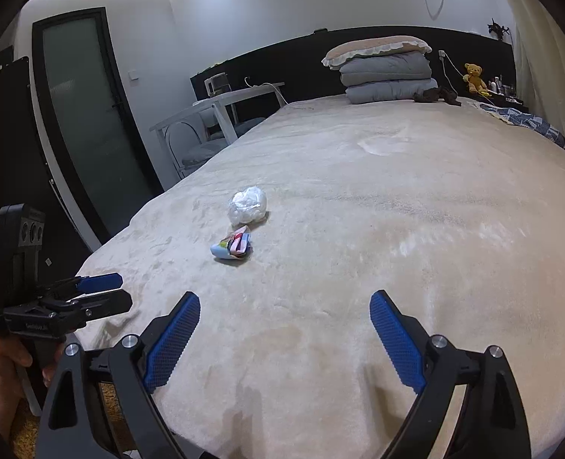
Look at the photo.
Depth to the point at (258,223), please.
33.4 cm.

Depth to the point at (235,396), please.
15.2 cm.

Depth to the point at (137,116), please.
137.6 cm.

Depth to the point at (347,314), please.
18.6 cm.

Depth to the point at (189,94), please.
186.1 cm.

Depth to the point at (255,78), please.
167.1 cm.

